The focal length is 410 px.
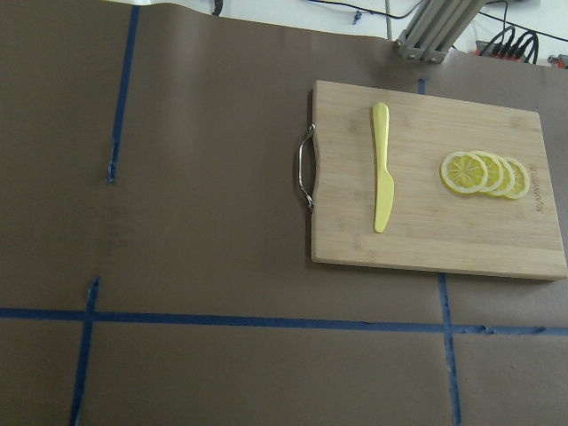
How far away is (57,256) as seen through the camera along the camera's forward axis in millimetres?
442

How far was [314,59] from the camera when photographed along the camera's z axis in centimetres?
57.4

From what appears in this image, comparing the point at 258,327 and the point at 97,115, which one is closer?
the point at 258,327

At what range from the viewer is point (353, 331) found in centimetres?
47.1

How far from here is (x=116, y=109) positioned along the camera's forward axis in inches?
19.82

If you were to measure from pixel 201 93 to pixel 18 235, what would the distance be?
10.54 inches

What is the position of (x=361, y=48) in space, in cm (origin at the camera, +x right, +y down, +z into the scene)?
(11.1, -24.0, 59.3)

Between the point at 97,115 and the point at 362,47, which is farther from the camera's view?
the point at 362,47

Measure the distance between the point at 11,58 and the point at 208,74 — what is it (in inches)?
9.33

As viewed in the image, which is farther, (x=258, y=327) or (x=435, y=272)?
(x=435, y=272)

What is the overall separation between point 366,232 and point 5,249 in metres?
0.399

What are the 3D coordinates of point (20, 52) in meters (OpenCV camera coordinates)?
(-0.324, -0.200, 0.504)

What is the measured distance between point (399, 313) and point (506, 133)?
11.93 inches

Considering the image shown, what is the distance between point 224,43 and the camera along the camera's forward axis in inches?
21.90

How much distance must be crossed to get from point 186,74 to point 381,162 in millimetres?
274

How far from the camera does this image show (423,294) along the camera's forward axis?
0.498 metres

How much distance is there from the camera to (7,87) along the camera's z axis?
488mm

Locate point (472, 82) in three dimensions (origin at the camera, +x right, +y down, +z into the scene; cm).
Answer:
(27.8, -19.6, 60.9)

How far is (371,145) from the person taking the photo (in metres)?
0.532

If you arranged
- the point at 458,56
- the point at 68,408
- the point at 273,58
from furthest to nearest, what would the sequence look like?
1. the point at 458,56
2. the point at 273,58
3. the point at 68,408

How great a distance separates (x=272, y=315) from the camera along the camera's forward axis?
0.461 meters

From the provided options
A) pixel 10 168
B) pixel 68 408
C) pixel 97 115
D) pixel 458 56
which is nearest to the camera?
pixel 68 408

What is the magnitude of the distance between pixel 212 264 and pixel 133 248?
0.088 meters
